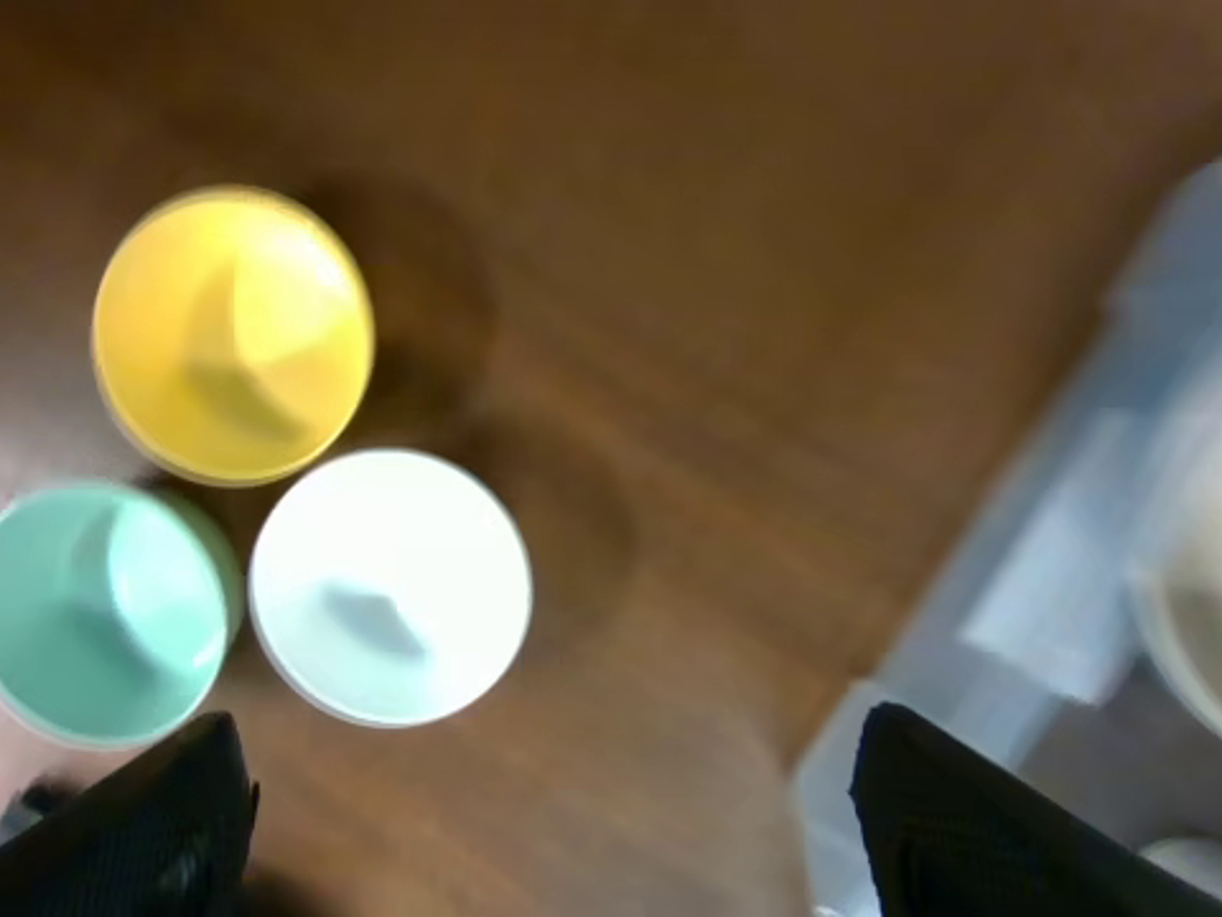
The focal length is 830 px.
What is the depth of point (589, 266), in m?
0.381
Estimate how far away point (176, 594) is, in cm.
40.6
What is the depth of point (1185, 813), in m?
0.391
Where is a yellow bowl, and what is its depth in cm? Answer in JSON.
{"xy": [235, 314], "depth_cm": 38.8}
